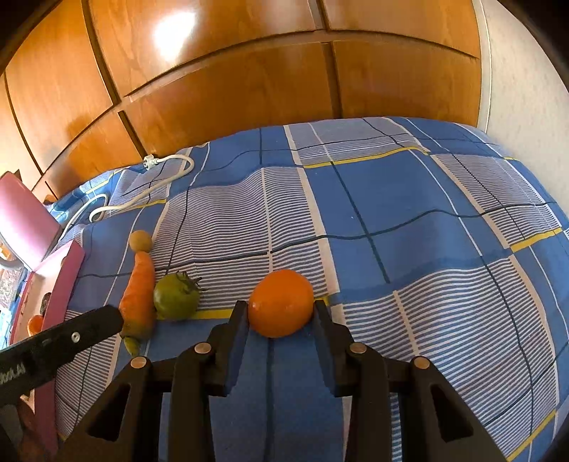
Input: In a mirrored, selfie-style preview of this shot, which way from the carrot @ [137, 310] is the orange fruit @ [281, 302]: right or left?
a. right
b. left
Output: b.
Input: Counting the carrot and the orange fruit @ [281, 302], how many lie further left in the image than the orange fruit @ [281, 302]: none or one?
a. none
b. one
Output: b.
